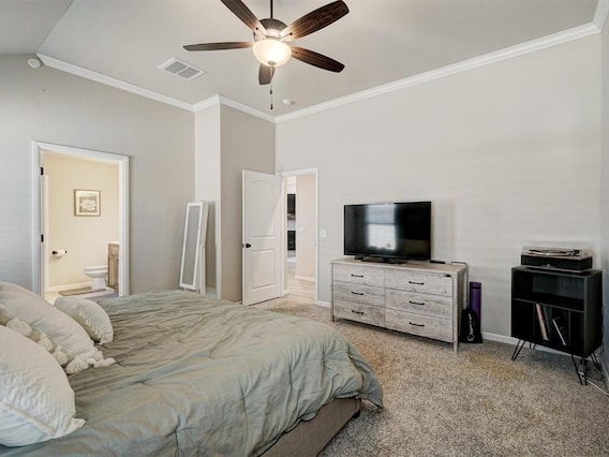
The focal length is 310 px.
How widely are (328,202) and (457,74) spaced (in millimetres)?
2228

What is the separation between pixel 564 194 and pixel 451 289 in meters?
1.35

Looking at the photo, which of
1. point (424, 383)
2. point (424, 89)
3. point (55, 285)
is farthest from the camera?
point (55, 285)

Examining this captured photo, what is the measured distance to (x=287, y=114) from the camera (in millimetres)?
4994

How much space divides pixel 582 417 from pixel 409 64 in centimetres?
342

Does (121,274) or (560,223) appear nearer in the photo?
(560,223)

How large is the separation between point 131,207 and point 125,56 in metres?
1.75

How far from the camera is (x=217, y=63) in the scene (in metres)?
3.50

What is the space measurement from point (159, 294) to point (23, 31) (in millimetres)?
2575

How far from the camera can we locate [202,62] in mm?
3481

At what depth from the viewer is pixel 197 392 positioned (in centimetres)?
116

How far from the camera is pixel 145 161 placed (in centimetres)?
427

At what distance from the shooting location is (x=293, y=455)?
1446mm

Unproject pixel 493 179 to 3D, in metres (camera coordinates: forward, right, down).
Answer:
(3.18, 1.98, -0.51)

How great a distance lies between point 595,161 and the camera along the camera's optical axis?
2.67 metres

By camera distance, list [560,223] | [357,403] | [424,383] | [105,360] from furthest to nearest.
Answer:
[560,223] > [424,383] > [357,403] > [105,360]

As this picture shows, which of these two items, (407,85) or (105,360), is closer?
(105,360)

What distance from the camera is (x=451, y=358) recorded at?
111 inches

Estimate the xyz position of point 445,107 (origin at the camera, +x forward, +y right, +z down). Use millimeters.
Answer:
(3512, 1618, -1379)

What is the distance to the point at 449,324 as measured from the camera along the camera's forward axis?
299 cm

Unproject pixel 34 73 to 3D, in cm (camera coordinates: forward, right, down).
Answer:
(338, -278, -160)

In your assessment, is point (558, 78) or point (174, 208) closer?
point (558, 78)

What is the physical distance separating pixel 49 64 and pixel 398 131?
3.93 meters
